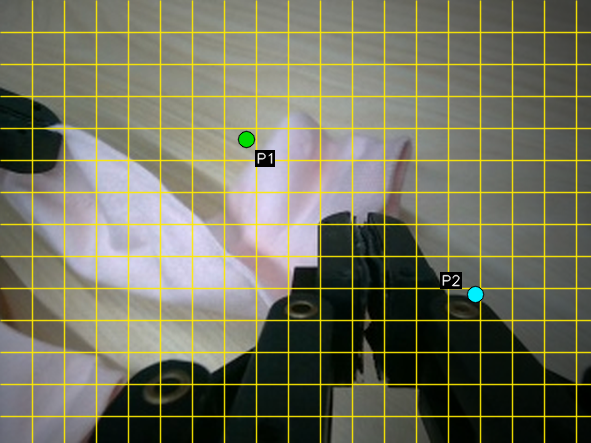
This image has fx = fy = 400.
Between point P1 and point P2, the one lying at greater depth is point P1.
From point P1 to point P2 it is 120 millimeters.
